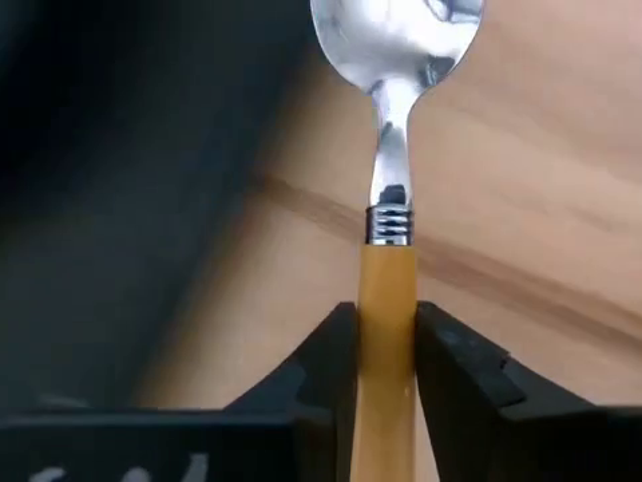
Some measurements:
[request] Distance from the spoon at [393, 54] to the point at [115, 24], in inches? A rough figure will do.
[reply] My estimate is 4 in.
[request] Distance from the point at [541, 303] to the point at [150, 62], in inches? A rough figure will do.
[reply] My estimate is 6 in.
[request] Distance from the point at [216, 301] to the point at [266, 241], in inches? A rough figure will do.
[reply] My estimate is 1 in.
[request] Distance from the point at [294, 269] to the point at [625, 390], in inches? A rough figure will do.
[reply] My estimate is 4 in.
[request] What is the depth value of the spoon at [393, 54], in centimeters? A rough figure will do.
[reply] About 11 cm from the camera.
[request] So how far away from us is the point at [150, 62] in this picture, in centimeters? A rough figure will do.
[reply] Depth: 14 cm.
